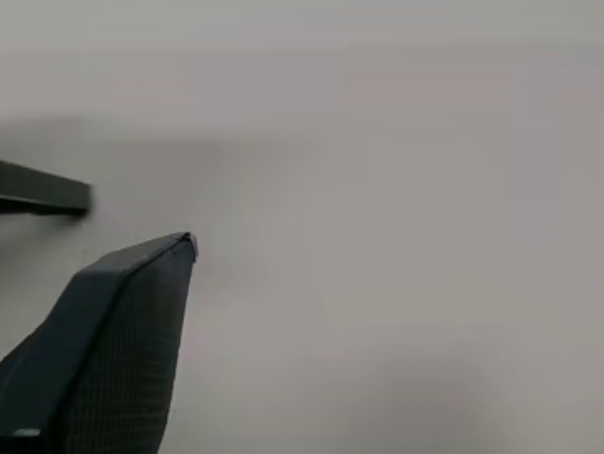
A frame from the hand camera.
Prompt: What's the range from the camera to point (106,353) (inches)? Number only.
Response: 2.8

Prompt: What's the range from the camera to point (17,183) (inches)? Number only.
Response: 8.5

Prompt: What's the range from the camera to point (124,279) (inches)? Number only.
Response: 3.0

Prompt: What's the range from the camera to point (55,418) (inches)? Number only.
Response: 2.4

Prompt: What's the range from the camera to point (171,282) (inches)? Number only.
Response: 3.6

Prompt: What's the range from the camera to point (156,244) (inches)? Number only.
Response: 3.8

